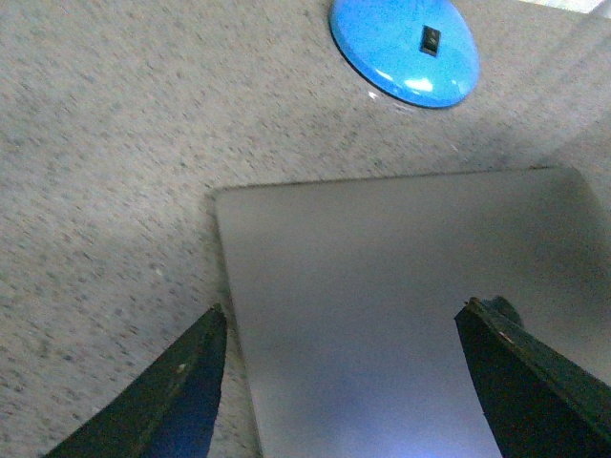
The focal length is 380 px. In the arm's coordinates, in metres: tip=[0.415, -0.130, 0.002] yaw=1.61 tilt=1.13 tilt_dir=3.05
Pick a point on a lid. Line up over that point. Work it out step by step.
Lid: pixel (396, 48)
Going straight down, the gripper lands at: (269, 382)
Error right in the image ~ 0.072 m
Error up in the image ~ 0.233 m
Image right, in the arm's axes = (cos(yaw), sin(yaw)) = (cos(1.61), sin(1.61)) = (-0.039, 0.999)
Image up, in the arm's axes = (-sin(yaw), cos(yaw)) = (-0.999, -0.039)
Move = error right * image right + error up * image up = 0.072 * (-0.039, 0.999) + 0.233 * (-0.999, -0.039) = (-0.236, 0.063) m
Target = tip + move = (0.415, -0.130) + (-0.236, 0.063) = (0.179, -0.067) m
Length of the move = sqrt((-0.236)**2 + 0.063**2) = 0.244 m
Already lined up (within 0.02 m)? 0.244 >= 0.02, so no
